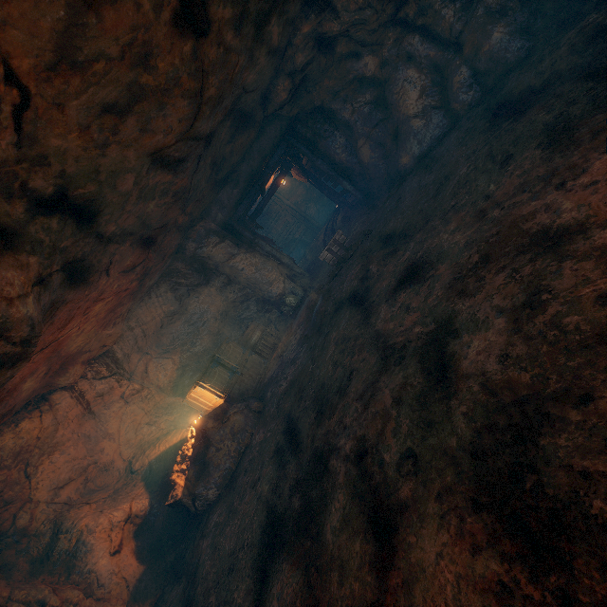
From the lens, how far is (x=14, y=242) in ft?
12.4

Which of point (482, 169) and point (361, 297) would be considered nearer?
point (482, 169)

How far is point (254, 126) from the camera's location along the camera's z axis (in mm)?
9750

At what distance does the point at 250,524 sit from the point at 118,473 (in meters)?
7.24

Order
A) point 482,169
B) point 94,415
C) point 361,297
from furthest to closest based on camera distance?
point 94,415, point 361,297, point 482,169

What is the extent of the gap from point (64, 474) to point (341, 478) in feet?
29.2

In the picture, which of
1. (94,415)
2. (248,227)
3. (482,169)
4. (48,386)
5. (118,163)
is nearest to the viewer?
(118,163)

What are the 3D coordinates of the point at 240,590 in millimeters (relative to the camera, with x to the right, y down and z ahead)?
(-908, 4132, 4371)

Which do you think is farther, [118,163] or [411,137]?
[411,137]

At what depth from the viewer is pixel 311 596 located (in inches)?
133

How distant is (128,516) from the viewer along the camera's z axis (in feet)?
27.3

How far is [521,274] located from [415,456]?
2.28 m

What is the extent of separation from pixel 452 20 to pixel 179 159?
796 cm

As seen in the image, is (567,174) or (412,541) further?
(567,174)

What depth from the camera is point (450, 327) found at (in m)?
3.96

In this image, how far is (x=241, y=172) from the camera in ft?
38.5

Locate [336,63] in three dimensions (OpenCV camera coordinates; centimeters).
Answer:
(100, -736, 929)

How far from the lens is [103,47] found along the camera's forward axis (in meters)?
3.03

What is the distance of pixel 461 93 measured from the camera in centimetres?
826

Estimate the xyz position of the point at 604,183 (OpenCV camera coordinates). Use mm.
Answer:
(3097, -1234, 3121)

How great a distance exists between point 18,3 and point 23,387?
754 centimetres

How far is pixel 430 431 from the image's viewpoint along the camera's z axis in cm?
321

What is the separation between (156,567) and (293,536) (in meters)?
5.73
